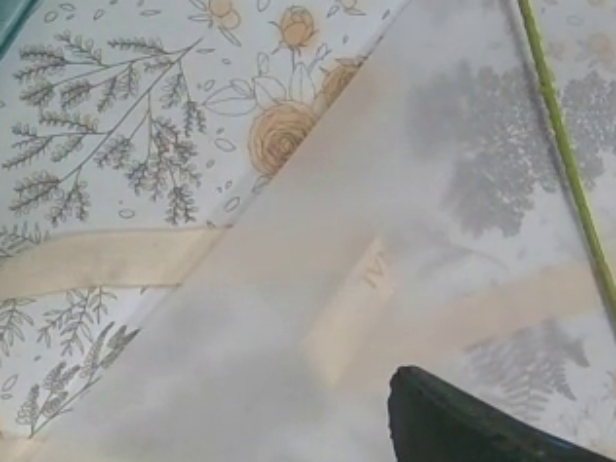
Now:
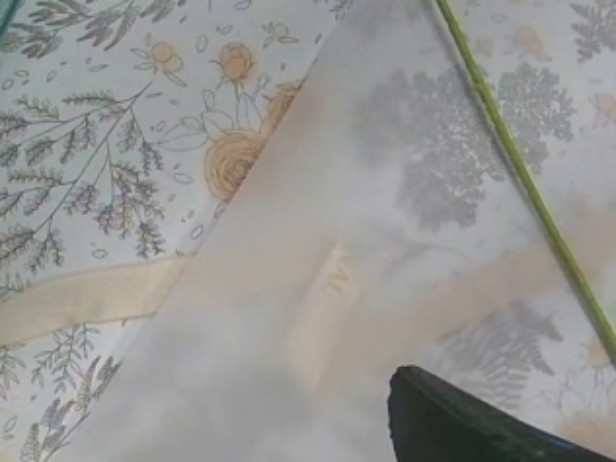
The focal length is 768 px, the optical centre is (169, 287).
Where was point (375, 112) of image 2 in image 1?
[434, 102]
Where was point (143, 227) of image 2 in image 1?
[176, 191]
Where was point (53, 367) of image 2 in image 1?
[63, 328]
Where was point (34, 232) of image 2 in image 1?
[59, 182]
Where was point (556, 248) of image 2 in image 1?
[597, 270]
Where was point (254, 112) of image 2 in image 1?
[308, 84]
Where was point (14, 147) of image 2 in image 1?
[49, 86]
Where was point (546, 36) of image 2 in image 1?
out of view
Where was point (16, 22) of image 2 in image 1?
out of view
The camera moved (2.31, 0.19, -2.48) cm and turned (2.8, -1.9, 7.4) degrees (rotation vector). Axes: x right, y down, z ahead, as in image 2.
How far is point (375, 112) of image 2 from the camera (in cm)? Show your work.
In image 1: (434, 102)
Lens distortion: small
With the camera's turn undone = (434, 102) rotated by (-2.8, 1.9, -7.4) degrees = (436, 105)
Disparity in x = 436 - 375 = 61 px
Pixels from centre = 436 - 169 = 267 px
Depth = (focal length * move right - pixels from centre * move ahead) / disparity = (768 * 2.31 - 267 * (-2.48)) / 61 = (1774.08 - (-662.16)) / 61 = 2436.24 / 61 = 39.9 cm
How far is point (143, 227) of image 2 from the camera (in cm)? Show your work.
In image 1: (176, 191)
Lens distortion: small
With the camera's turn undone = (176, 191) rotated by (-2.8, 1.9, -7.4) degrees = (191, 227)
Disparity in x = 191 - 143 = 48 px
Pixels from centre = 191 - 169 = 22 px
Depth = (focal length * move right - pixels from centre * move ahead) / disparity = (768 * 2.31 - 22 * (-2.48)) / 48 = (1774.08 - (-54.56)) / 48 = 1828.64 / 48 = 38.1 cm
